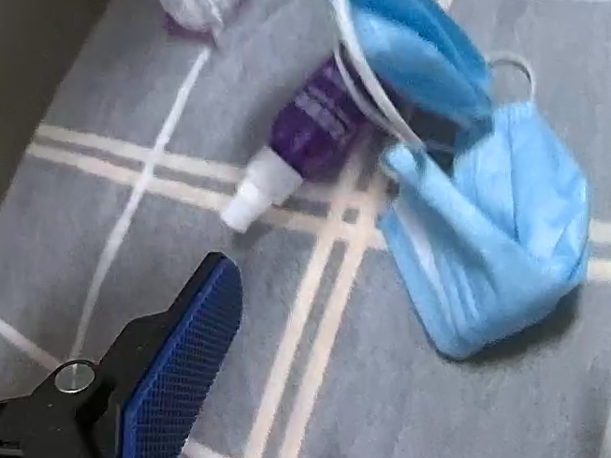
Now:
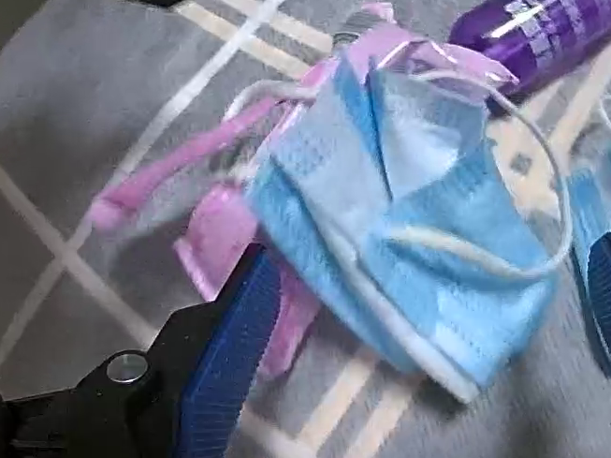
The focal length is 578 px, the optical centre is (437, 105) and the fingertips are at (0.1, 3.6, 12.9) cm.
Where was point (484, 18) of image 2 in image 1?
[285, 118]
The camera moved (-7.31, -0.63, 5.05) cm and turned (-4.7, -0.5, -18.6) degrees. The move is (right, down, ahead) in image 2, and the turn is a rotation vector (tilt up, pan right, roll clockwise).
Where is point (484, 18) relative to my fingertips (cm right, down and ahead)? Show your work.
In image 1: (285, 118)
Lens distortion: small
With the camera's turn undone = (285, 118) rotated by (4.7, 0.5, 18.6) degrees = (301, 23)
Shift in x = 301 - 484 = -183 px
Pixels from centre = 301 - 437 = -136 px
Depth = (focal length * move right - pixels from centre * move ahead) / shift = (578 * (-7.31) - (-136) * 5.05) / (-183) = (-4225.18 - (-686.8)) / (-183) = -3538.38 / (-183) = 19.3 cm
Right of the camera = (x - centre x) * depth / focal length = (484 - 437) * 19.3 / 578 = 1.6 cm
Down from the camera = (y - centre y) * depth / focal length = (18 - 105) * 19.3 / 578 = -2.9 cm
Offset = (right, down, depth) - fingertips = (1.6, -2.9, 19.3) - (0.1, 3.6, 12.9) = (1.5, -6.5, 6.4) cm
Between the fingers? no
